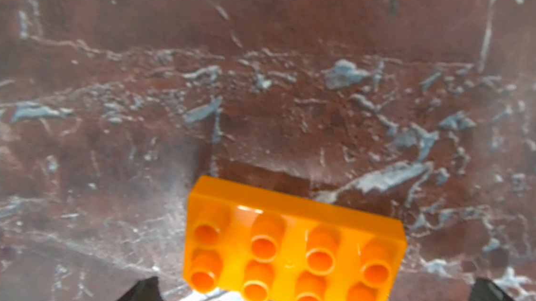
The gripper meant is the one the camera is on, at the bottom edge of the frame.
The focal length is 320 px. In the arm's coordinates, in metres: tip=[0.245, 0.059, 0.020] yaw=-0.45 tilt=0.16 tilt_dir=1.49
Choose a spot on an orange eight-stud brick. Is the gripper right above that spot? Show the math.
Orange eight-stud brick: pixel (293, 247)
Going straight down, the gripper lands at: (314, 295)
Gap right in the picture ≈ -0.006 m
Gap up in the picture ≈ 0.015 m
Picture right, in the arm's axes = (cos(yaw), sin(yaw)) = (cos(-0.45), sin(-0.45)) = (0.900, -0.435)
Picture up, in the arm's axes = (-sin(yaw), cos(yaw)) = (0.435, 0.900)
Move = gap right × picture right + gap up × picture up = -0.006 × (0.900, -0.435) + 0.015 × (0.435, 0.900) = (0.001, 0.016) m
New position = tip + move = (0.245, 0.059) + (0.001, 0.016) = (0.246, 0.075) m
Distance to move = √(0.001² + 0.016²) = 0.016 m
Lined up (within 0.02 m)? 0.016 < 0.02, so yes
